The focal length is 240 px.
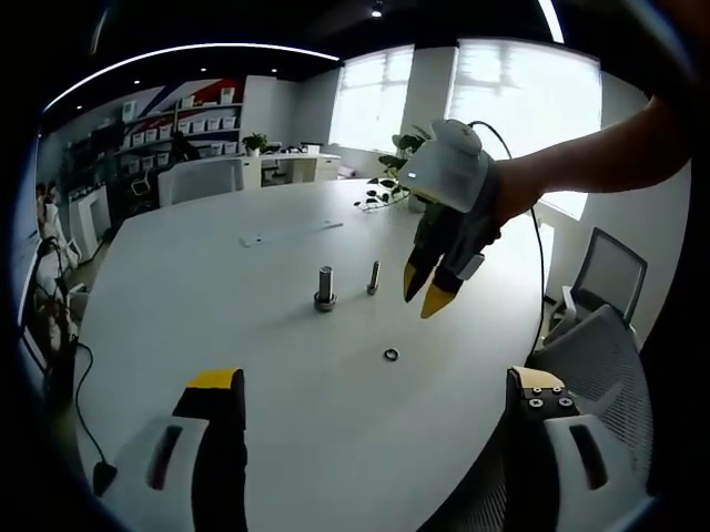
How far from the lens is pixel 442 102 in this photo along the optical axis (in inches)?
87.02

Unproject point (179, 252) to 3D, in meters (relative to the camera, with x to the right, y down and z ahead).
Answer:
(-0.463, -0.044, 0.432)

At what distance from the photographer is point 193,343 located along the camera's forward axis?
0.25 metres

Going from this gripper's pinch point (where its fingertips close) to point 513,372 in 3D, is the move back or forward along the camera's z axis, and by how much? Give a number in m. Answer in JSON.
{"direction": "back", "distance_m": 0.025}

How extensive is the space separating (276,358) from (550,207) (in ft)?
8.32

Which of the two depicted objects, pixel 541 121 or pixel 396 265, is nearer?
pixel 396 265

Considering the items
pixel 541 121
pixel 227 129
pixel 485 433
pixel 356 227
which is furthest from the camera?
pixel 227 129

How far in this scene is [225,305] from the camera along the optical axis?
0.33m

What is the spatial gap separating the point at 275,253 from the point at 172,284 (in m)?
0.24

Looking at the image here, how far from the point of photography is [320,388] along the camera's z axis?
0.793ft

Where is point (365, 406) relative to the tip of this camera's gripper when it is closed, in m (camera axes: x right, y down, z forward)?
(-0.008, 0.093, 0.115)

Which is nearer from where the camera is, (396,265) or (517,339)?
(517,339)

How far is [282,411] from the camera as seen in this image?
20.6 centimetres

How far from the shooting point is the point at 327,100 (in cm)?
369.3

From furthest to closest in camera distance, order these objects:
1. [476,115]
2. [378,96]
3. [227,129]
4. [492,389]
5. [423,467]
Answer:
1. [227,129]
2. [378,96]
3. [476,115]
4. [492,389]
5. [423,467]

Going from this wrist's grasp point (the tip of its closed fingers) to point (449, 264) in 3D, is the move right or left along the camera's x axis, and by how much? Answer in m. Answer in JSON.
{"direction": "right", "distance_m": 0.079}

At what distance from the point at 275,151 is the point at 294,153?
367 millimetres

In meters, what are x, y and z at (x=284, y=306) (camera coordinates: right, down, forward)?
(-0.134, 0.057, 0.350)

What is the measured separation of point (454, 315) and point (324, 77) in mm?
5274

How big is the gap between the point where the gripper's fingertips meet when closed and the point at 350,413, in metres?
0.14

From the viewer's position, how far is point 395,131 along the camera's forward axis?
9.667 feet

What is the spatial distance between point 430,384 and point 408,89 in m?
3.40

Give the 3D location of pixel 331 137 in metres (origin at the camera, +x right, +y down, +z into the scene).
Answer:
(-0.732, -2.527, 3.936)

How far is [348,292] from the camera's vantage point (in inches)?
16.21

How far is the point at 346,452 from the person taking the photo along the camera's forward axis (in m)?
0.18

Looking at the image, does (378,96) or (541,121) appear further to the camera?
(378,96)

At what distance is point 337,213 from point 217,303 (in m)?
0.55
